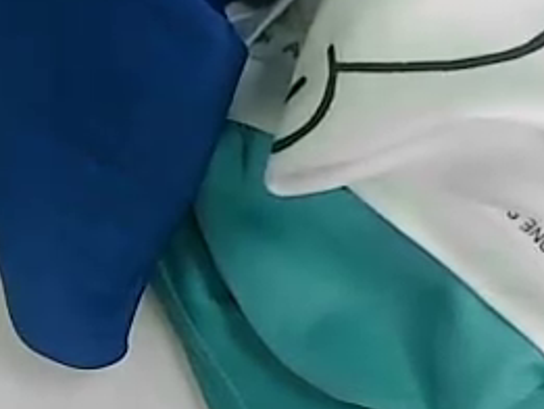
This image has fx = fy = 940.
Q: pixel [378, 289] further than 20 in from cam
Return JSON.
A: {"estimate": false}
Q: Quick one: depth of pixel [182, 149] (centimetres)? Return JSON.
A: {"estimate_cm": 24}
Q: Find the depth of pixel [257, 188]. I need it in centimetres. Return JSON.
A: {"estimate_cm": 25}
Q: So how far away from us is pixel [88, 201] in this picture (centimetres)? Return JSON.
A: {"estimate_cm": 25}
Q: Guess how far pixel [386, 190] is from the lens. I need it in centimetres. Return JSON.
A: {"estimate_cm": 22}
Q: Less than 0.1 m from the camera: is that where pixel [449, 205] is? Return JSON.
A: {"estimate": false}
